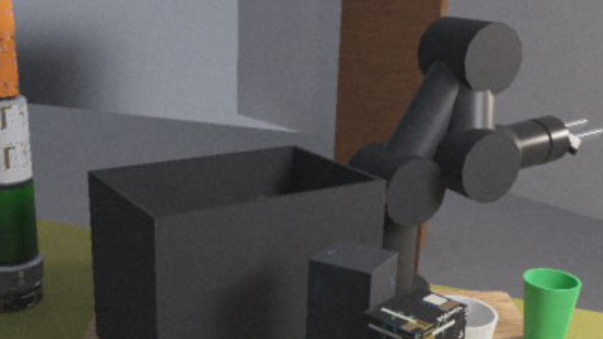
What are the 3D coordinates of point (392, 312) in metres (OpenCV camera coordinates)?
(0.085, 0.134, 0.715)

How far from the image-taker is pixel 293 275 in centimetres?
87.8

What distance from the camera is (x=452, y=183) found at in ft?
3.298

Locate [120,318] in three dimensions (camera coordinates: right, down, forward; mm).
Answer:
(-212, 176, 886)

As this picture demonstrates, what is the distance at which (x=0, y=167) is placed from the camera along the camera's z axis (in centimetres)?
97.1

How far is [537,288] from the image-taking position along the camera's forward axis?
96.0 cm

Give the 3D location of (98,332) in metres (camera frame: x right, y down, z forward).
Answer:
(-0.261, 0.210, 0.967)

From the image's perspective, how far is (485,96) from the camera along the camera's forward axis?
3.338 ft

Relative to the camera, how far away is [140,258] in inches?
31.77

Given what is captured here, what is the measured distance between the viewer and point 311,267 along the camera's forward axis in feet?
2.474

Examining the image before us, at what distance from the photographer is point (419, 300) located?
743 millimetres

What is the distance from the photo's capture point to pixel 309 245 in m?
0.881
